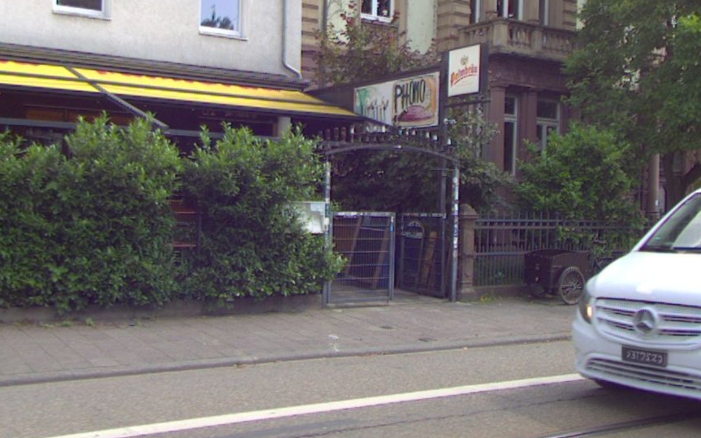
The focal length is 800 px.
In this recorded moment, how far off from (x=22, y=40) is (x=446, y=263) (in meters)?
9.06

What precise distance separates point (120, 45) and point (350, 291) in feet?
23.5

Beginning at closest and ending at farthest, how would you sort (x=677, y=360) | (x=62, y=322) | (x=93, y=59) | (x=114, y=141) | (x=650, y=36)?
(x=677, y=360) < (x=62, y=322) < (x=114, y=141) < (x=93, y=59) < (x=650, y=36)

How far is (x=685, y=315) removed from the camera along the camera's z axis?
22.3 feet

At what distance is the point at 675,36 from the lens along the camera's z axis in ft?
50.5

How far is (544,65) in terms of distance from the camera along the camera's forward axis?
830 inches

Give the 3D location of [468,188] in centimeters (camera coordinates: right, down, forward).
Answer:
(220, -56, 1554)

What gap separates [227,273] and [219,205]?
3.08 feet

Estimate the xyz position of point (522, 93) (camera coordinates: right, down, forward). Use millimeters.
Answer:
(4327, -3089, 20886)

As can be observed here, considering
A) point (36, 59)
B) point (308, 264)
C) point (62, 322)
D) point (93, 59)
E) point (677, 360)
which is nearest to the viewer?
point (677, 360)

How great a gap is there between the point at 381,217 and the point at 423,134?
76.5 inches

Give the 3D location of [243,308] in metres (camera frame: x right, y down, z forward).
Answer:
(-1.55, 1.23, 11.32)

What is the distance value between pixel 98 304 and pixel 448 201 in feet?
20.5

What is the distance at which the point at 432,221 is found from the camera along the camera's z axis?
48.7 ft

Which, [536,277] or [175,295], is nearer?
[175,295]

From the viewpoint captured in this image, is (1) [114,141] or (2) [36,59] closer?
(1) [114,141]

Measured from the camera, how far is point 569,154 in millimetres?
15754

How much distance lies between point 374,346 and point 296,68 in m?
10.5

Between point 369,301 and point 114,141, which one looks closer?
point 114,141

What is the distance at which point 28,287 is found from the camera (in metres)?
9.73

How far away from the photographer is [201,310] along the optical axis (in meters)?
11.0

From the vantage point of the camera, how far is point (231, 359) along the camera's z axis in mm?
8339

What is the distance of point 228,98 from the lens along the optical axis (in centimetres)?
1408
